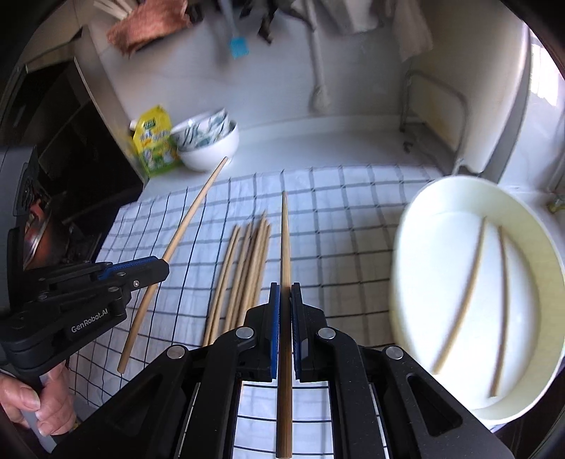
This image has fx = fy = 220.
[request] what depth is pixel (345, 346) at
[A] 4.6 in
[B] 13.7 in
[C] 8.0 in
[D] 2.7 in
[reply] D
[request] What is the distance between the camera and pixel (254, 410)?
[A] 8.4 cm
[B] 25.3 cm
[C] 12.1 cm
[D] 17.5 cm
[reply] D
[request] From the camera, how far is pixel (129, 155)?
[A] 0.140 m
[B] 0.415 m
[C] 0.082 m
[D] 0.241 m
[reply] B
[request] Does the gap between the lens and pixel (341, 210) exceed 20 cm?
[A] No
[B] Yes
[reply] B
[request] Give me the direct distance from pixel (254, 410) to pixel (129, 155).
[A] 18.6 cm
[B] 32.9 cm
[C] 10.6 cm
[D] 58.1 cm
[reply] D
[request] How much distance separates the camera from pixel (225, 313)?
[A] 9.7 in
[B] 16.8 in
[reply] A
